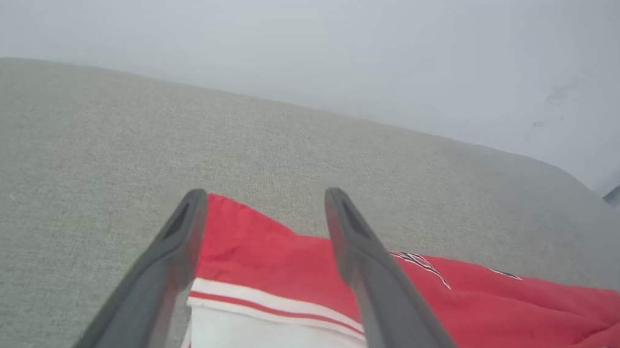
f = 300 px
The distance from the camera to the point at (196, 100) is 39.8 cm.
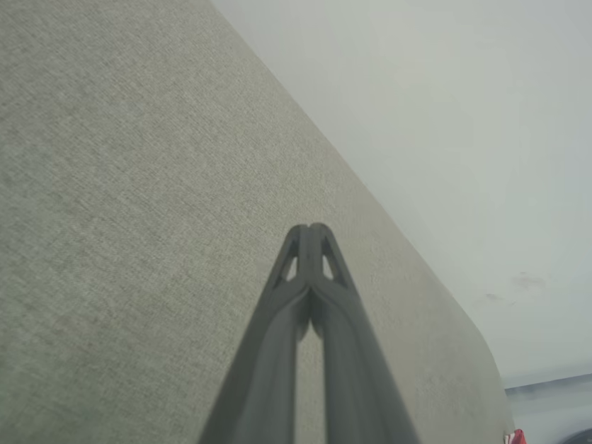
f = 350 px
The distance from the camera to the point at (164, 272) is 18.7 cm.
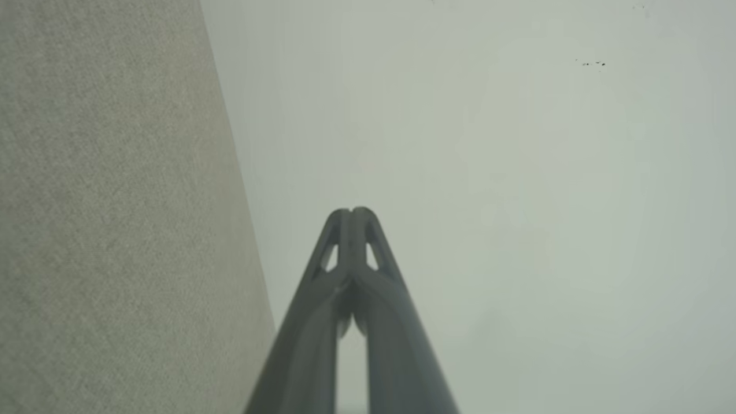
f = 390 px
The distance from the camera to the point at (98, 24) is 19.7 cm.
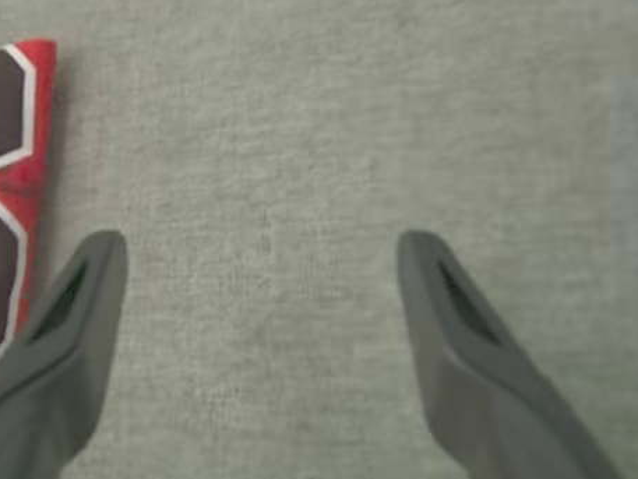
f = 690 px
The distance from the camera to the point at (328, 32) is 16.8 cm.
